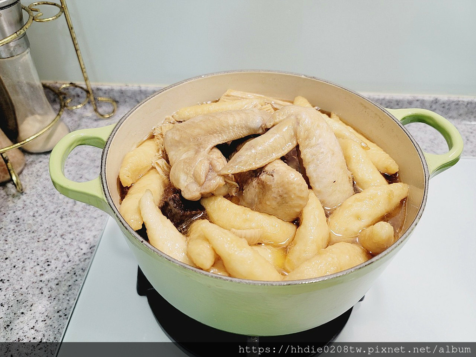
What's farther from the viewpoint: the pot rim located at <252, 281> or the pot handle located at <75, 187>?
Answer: pot handle
